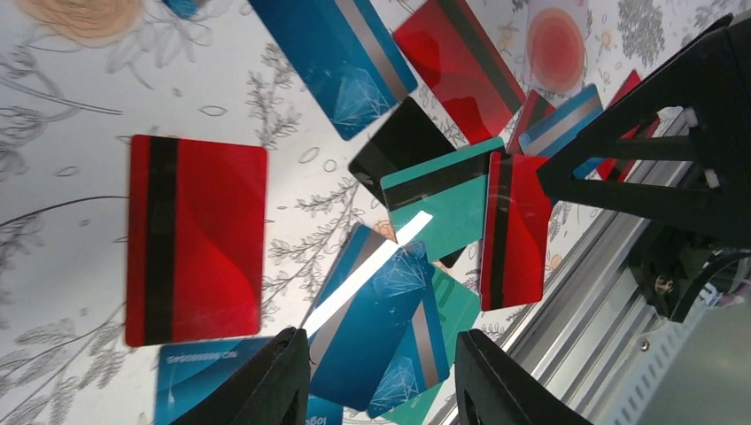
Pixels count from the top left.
Holding the camera still, in which sideways direction must the red card @ (197, 212) be moved to be centred in the image? right
Imagine someone sliding the blue card @ (329, 33) over to the red card @ (197, 212). Right or left, in the image? left
is the blue card @ (329, 33) down or up from the red card @ (197, 212) in the photo? one word answer up
